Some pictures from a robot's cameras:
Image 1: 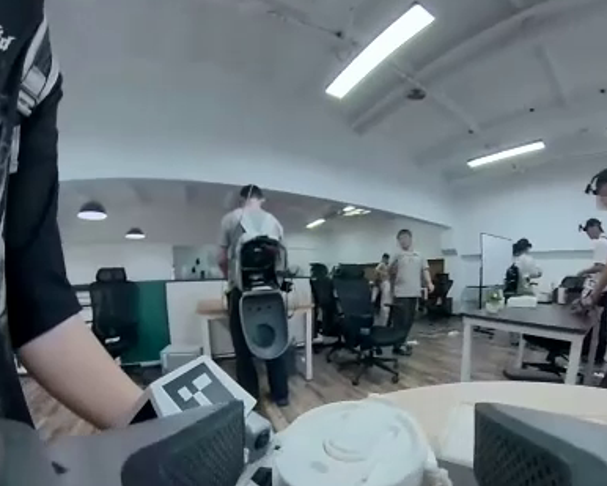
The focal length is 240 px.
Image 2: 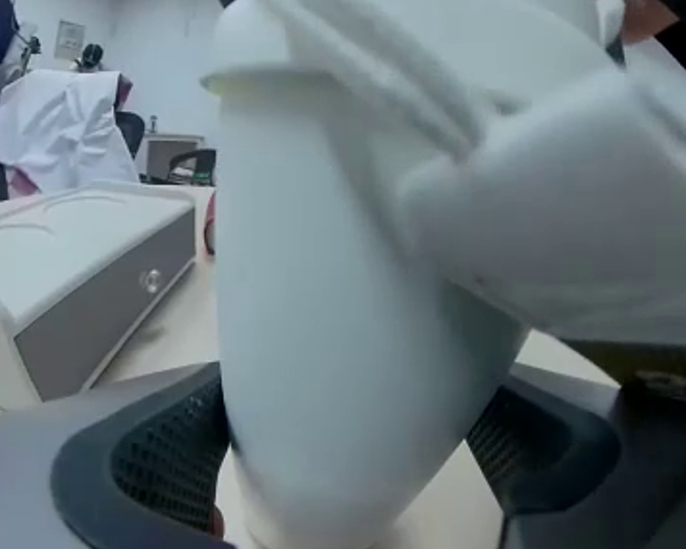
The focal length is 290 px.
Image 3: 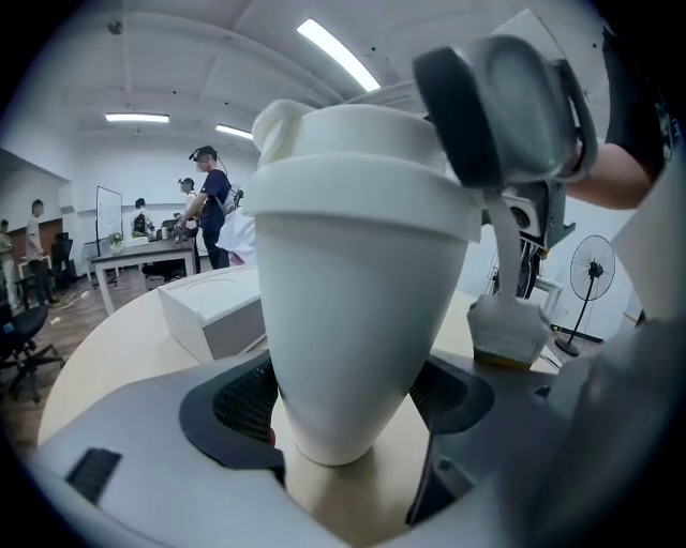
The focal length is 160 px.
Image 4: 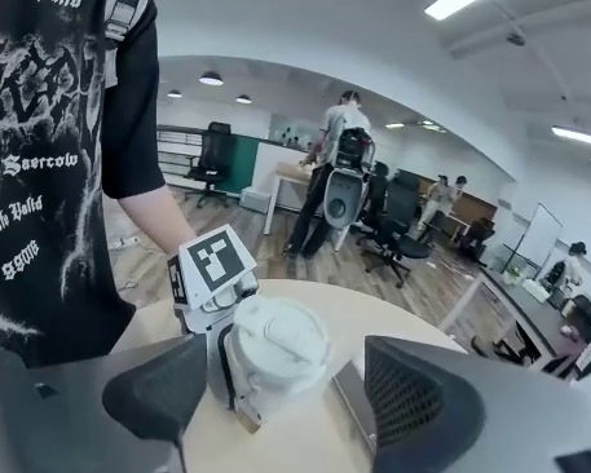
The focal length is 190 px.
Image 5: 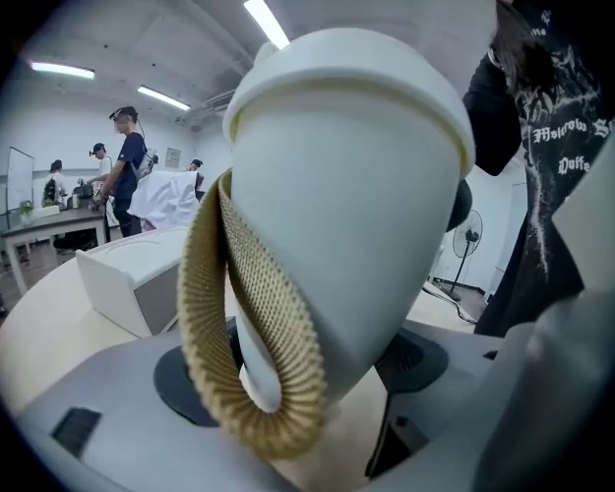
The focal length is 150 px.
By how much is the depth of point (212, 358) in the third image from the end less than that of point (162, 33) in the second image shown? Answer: 266 cm
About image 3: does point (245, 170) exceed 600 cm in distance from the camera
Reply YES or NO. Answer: NO
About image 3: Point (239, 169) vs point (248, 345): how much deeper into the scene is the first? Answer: around 355 cm
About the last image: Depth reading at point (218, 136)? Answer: around 336 cm
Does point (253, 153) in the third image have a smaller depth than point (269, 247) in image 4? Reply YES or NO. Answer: NO
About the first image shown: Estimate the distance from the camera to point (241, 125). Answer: around 329 cm
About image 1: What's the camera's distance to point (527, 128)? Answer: around 275 cm
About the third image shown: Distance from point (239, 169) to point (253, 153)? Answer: around 72 cm
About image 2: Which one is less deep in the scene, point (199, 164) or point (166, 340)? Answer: point (166, 340)
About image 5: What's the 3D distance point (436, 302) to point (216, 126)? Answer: around 567 cm
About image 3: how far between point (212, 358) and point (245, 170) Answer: around 559 cm
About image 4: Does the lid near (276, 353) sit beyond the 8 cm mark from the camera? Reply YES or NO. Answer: YES
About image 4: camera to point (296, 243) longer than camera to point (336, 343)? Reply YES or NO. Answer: YES
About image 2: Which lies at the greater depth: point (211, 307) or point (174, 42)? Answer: point (174, 42)
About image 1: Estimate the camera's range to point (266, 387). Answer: around 195 cm
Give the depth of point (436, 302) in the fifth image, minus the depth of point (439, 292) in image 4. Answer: -195 cm
